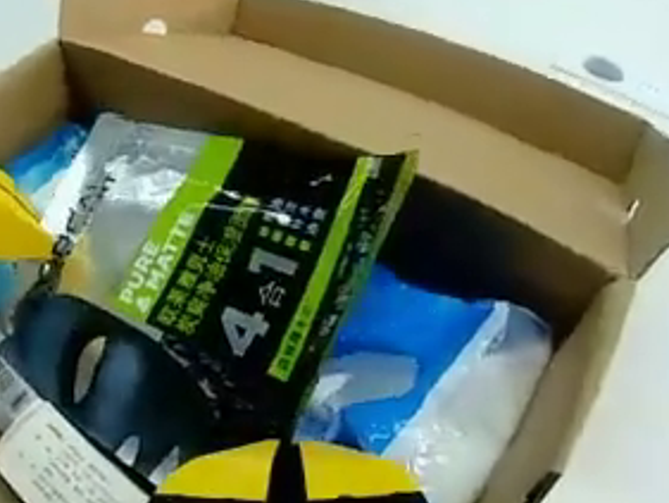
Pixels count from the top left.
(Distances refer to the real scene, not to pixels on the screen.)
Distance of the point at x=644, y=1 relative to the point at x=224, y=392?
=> Approximately 663 mm.
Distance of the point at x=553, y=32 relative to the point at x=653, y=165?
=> Approximately 285 mm.
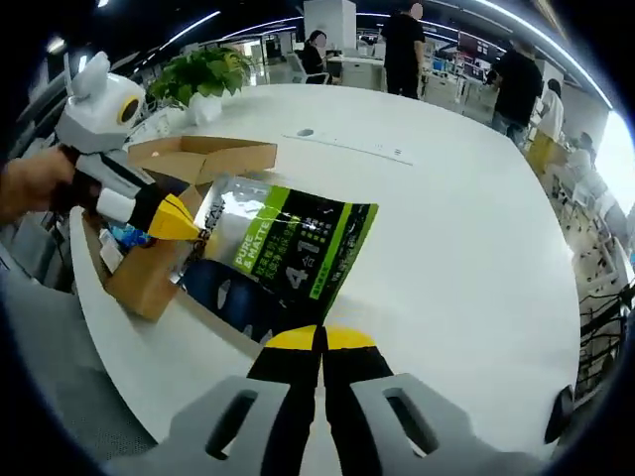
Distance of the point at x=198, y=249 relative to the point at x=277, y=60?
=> Approximately 5592 mm.
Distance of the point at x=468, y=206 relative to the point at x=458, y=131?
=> Approximately 405 mm.
